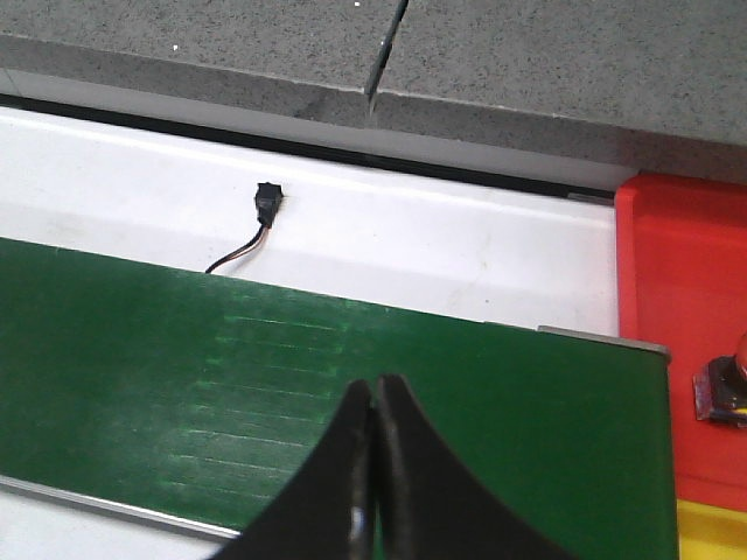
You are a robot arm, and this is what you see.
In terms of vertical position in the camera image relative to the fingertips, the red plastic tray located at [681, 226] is further up.
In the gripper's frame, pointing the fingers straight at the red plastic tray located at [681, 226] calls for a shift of 252 mm right and 67 mm down.
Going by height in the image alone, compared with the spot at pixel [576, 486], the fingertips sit higher.
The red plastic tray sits 480 mm from the camera.
